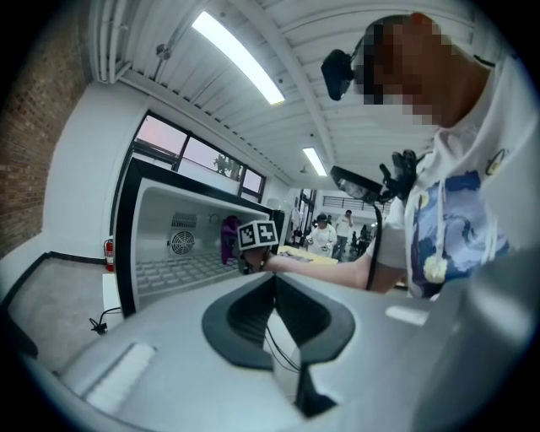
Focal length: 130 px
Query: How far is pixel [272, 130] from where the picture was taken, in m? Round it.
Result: Approx. 1.88 m.
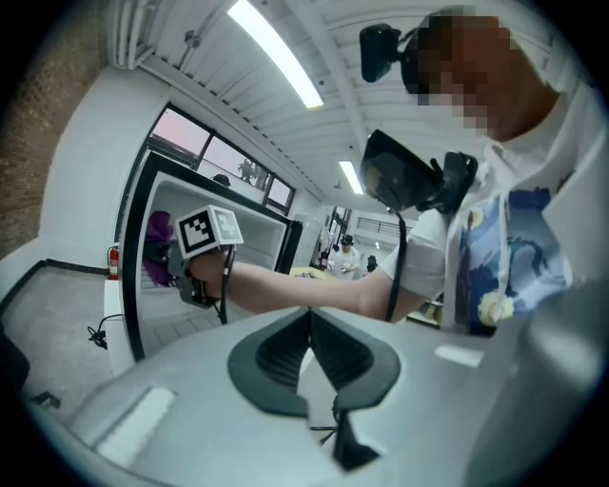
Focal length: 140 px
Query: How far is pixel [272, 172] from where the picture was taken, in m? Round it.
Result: Approx. 2.85 m.
